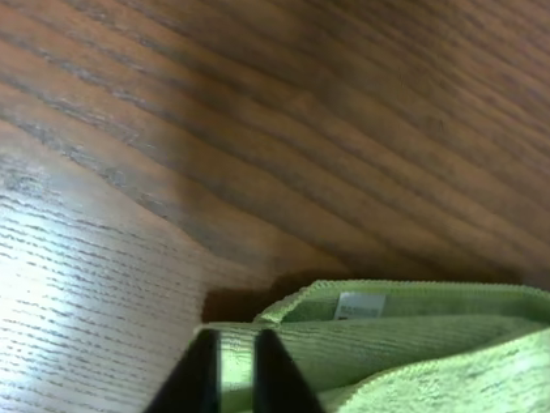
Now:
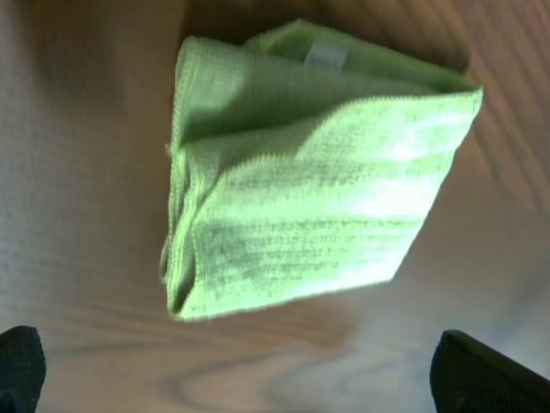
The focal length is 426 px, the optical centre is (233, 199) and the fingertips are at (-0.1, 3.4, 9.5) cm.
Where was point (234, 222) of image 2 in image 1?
out of view
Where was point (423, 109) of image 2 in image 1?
[483, 363]
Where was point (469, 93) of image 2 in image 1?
out of view
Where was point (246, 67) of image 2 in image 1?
[256, 344]
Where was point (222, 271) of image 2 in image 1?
out of view
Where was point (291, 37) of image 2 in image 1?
[308, 301]
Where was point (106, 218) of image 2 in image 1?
out of view
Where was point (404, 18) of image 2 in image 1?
[448, 247]
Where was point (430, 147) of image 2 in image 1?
[515, 400]
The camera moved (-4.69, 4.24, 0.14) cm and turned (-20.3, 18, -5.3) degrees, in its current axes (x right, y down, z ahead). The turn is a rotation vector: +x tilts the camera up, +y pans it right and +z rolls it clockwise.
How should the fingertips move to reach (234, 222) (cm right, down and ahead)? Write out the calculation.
In image 1: out of view, so can't triangulate
Estimated depth ≈ 17.8 cm
Right of the camera = (x - centre x) * depth / focal length = (234 - 233) * 17.8 / 426 = 0.0 cm
Down from the camera = (y - centre y) * depth / focal length = (222 - 199) * 17.8 / 426 = 1.0 cm
From the fingertips = (right, down, depth) - fingertips = (0.0, 1.0, 17.8) - (-0.1, 3.4, 9.5) = (0.1, -2.4, 8.3) cm
Would the fingertips close on that exact spot? no
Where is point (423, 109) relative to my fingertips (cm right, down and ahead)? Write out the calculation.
In image 1: (483, 363)
Lens distortion: small
Without the rotation = (483, 363) rotated by (20.3, -18, 5.3) degrees = (309, 208)
Disparity in x = 309 - 423 = -114 px
Pixels from centre = 309 - 233 = 76 px
Depth = (focal length * move right - pixels from centre * move ahead) / disparity = (426 * (-4.69) - 76 * 0.14) / (-114) = (-1997.94 - 10.64) / (-114) = -2008.58 / (-114) = 17.6 cm
Right of the camera = (x - centre x) * depth / focal length = (423 - 233) * 17.6 / 426 = 7.8 cm
Down from the camera = (y - centre y) * depth / focal length = (109 - 199) * 17.6 / 426 = -3.7 cm
From the fingertips = (right, down, depth) - fingertips = (7.8, -3.7, 17.6) - (-0.1, 3.4, 9.5) = (7.9, -7.1, 8.1) cm
Would the fingertips close on that exact spot? no
